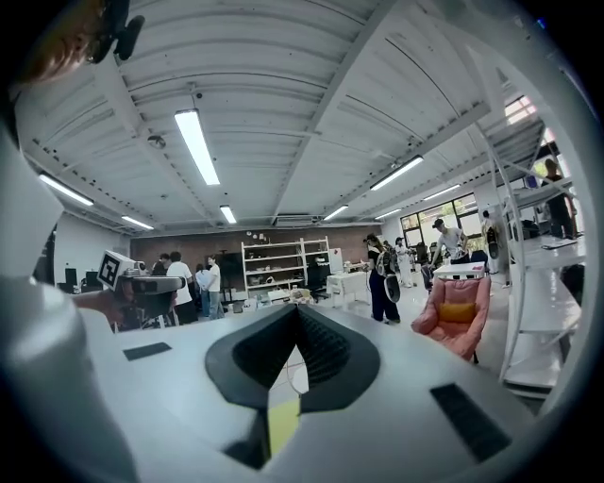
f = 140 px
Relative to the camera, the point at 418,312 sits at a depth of two hundred eight centimetres.
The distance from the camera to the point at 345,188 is three hundred fifty-two centimetres.
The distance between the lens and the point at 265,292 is four hundred sixty-nine centimetres.
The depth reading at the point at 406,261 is three hundred seventy-eight centimetres.
